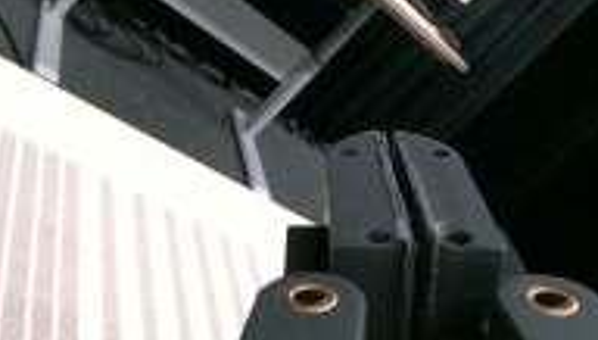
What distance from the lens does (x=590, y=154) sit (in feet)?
5.557

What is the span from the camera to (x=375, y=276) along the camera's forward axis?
0.265 ft

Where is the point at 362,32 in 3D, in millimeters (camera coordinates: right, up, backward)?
(240, 509, -2475)

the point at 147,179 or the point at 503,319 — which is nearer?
the point at 503,319

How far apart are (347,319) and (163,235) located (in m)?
0.348

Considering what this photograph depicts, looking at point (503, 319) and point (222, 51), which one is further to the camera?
point (222, 51)

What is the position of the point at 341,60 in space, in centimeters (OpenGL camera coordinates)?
(16.2, 41.2, -252.6)

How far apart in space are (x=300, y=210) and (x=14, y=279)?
6.297 ft

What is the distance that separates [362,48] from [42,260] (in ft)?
7.451

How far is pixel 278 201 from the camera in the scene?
84.58 inches

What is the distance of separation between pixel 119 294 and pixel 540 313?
30.2cm

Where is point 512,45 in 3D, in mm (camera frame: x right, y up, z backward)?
(850, 495, -2628)

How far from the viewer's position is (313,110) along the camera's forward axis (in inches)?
103.81

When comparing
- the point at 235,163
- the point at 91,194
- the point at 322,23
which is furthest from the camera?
the point at 322,23

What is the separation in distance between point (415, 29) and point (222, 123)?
0.775m

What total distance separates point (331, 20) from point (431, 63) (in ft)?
1.717

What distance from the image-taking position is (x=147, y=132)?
186.1 centimetres

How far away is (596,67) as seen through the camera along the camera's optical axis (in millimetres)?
1617

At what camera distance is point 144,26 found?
232.9 centimetres

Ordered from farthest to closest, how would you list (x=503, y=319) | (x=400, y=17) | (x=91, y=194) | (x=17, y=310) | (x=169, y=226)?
(x=400, y=17) > (x=169, y=226) > (x=91, y=194) > (x=17, y=310) > (x=503, y=319)

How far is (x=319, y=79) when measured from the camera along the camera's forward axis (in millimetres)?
2561

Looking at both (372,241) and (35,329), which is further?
(35,329)

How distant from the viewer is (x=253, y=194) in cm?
52.9
